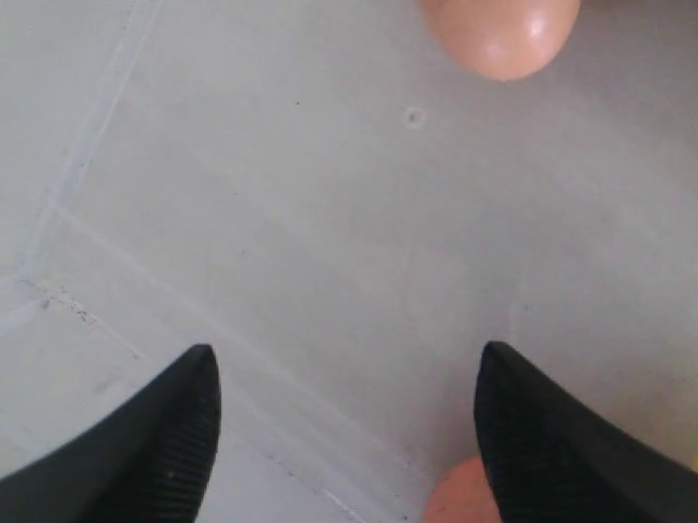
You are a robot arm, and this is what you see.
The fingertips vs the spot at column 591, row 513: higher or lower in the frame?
higher

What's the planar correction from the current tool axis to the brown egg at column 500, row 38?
0.037 m right; 0.072 m up

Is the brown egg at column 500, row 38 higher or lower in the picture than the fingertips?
higher

